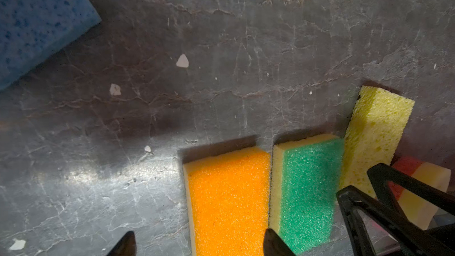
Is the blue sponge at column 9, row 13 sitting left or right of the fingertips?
Pretty sure it's left.

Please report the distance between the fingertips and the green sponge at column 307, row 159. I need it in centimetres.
12.8 cm in a straight line.

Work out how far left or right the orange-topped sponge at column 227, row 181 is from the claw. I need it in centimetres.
About 2.2 cm right, I think.

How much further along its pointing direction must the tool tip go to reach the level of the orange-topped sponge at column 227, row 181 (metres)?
0.053 m forward.

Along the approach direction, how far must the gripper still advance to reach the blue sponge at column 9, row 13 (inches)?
The blue sponge at column 9, row 13: 1.5 in.

